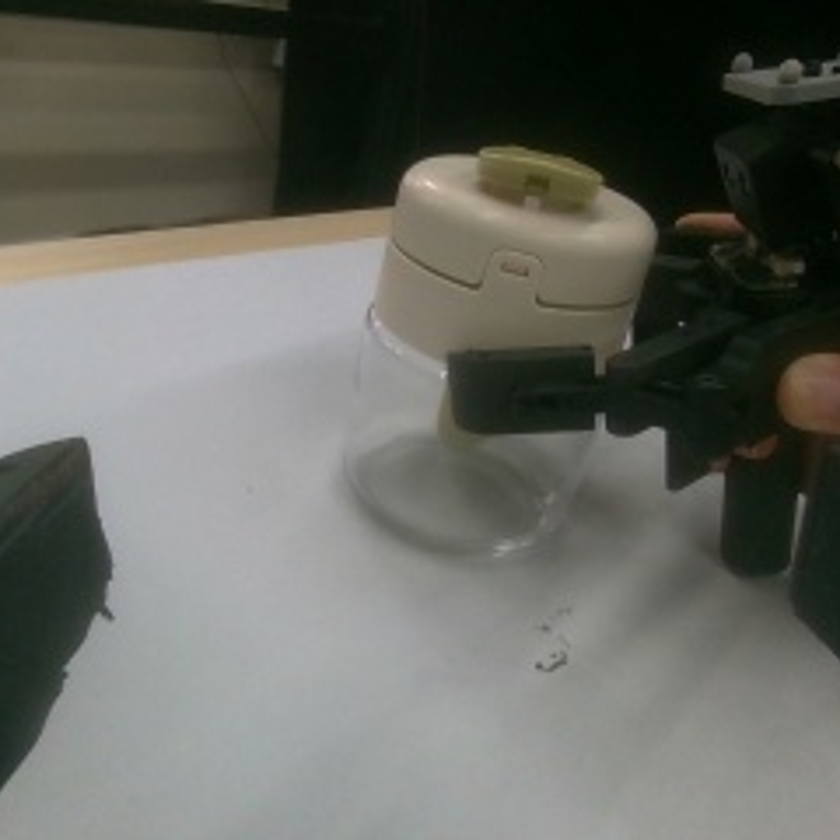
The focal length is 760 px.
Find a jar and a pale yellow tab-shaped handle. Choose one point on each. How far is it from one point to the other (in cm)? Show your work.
Jar: pixel (519, 250), depth ~ 20.0 cm
Pale yellow tab-shaped handle: pixel (530, 173), depth ~ 19.8 cm
Gap across the image ~ 2.0 cm
Depth gap = 20.0 - 19.8 = 0.2 cm
Distance = sqrt(gap across the image**2 + depth gap**2) = sqrt(2.0**2 + 0.2**2) = 2.0 cm
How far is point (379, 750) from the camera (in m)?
0.189
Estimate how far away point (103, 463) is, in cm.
26.8
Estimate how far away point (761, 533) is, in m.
0.248
